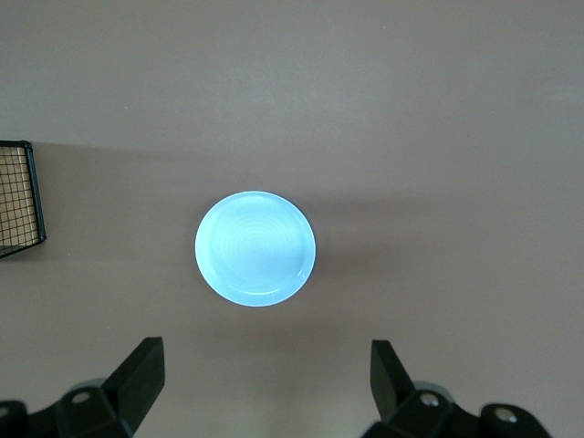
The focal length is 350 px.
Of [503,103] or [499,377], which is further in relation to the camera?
[499,377]

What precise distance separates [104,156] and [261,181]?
242 mm

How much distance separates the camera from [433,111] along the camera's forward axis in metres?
0.514

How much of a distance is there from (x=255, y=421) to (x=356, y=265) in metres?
0.340

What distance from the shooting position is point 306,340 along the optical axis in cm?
59.5

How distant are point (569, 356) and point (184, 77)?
770mm

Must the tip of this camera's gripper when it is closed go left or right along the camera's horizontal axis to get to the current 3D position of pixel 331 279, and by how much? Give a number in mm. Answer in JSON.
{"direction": "right", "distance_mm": 71}

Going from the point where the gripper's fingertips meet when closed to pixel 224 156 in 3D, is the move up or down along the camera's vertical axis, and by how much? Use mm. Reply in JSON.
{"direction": "up", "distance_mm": 156}

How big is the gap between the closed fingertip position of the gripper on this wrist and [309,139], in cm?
40.5

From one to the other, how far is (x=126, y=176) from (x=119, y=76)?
146mm

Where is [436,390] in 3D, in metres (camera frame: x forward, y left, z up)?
(0.612, -0.249, -0.297)

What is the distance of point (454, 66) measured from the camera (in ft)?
1.642

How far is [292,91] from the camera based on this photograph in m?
0.511

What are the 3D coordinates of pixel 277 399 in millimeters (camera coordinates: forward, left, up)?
(619, 29, -315)

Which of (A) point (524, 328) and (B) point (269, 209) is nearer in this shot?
(B) point (269, 209)

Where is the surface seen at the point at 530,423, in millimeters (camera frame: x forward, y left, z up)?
(93, -63, -54)

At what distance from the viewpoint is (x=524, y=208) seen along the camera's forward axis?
21.36 inches

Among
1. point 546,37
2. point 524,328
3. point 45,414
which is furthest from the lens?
point 524,328

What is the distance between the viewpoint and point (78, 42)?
19.66 inches

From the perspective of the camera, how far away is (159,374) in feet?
0.472

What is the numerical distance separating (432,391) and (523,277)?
567 mm

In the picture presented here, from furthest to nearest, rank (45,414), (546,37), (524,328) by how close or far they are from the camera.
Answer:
(524,328) → (546,37) → (45,414)

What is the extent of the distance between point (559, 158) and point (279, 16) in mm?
462

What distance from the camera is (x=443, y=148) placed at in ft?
1.722

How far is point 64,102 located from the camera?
51.7 centimetres

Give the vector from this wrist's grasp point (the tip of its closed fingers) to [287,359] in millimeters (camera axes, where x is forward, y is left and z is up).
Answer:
(439, 0, -178)
